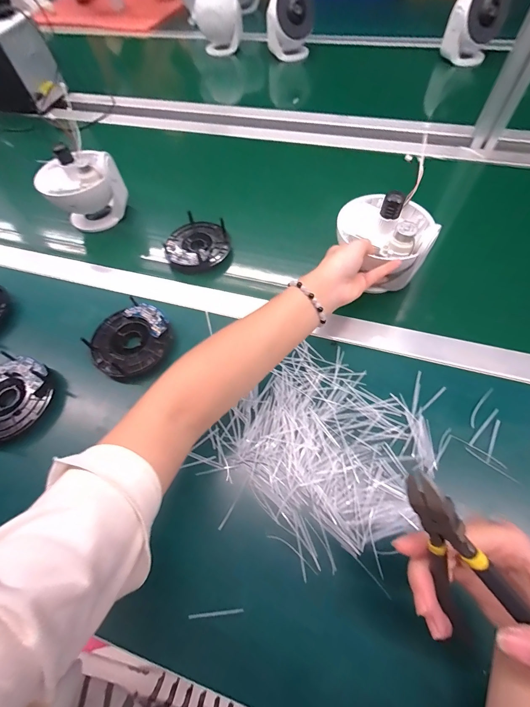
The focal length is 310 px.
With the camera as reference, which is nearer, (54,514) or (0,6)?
(54,514)

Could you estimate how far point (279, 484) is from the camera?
0.315 meters

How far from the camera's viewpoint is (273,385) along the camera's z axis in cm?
36.8

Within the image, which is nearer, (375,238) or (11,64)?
(375,238)

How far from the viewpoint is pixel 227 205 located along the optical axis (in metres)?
1.014

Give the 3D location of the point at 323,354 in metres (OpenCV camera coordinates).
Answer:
(0.073, 0.001, 0.386)

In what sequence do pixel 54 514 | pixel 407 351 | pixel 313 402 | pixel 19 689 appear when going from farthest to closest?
pixel 407 351, pixel 313 402, pixel 54 514, pixel 19 689

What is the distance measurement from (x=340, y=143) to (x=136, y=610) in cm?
88.5

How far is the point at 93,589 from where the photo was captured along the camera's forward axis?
0.164m

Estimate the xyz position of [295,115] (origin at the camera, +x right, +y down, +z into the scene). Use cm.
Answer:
(7.5, -57.5, 75.6)

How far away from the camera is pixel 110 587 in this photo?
18.8cm

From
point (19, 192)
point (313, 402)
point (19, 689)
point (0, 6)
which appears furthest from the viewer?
point (19, 192)

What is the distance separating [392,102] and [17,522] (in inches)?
46.71

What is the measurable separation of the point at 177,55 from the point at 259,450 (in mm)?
1733

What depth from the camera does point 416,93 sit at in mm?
857

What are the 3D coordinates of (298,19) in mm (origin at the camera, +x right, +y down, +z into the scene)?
(85, -855, 801)

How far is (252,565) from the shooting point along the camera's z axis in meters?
0.289

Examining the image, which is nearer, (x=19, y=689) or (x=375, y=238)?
(x=19, y=689)

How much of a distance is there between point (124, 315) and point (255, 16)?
1.366 m

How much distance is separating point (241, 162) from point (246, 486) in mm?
953

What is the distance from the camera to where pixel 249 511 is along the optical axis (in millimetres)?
307

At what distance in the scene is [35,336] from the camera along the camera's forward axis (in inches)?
17.96

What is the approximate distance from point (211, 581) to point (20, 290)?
47.1 cm
